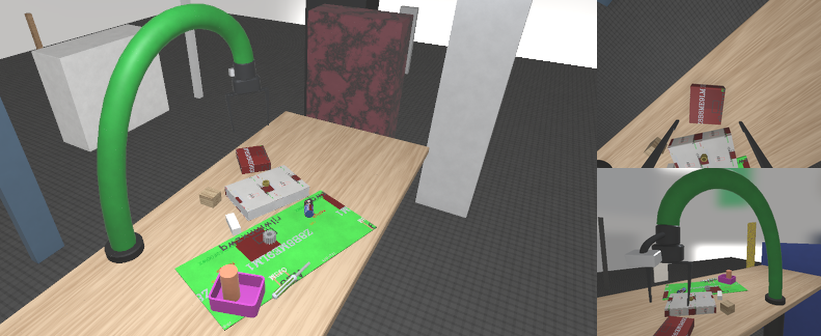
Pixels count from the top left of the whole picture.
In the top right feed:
1. Is the block at x=653, y=146 on the gripper's right or left side?
Left.
2. How far the fingers are from the nut?
0.219 m.
3. How far does the arm still need to advance before the fingertips are even with the block at x=653, y=146?
0.080 m.
4. L/R offset to the box at x=706, y=104 from the tips?
0.008 m to the left.
5. How far must the end effector move forward until its tips are level with the box at x=706, y=104?
0.089 m.
